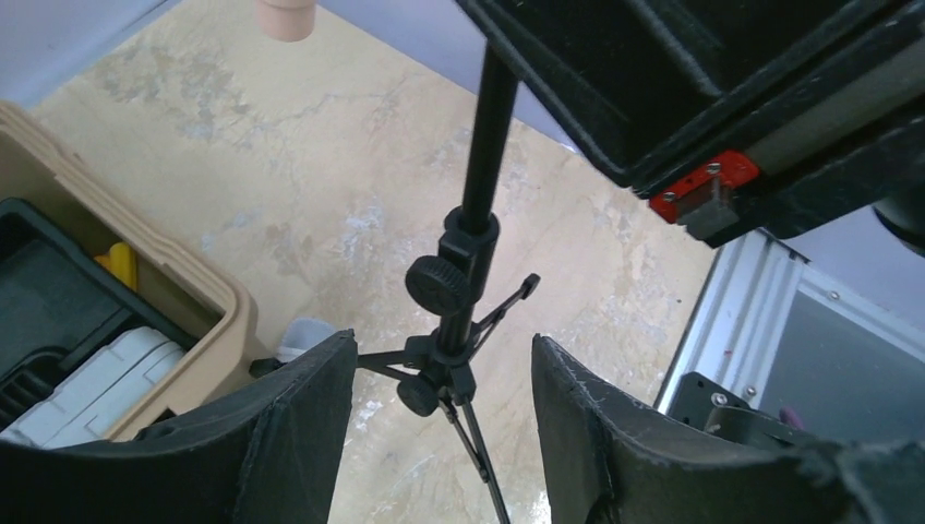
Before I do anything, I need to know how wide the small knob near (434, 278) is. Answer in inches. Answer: roughly 0.9 inches
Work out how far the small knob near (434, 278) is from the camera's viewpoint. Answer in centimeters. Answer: roughly 15.5 centimeters
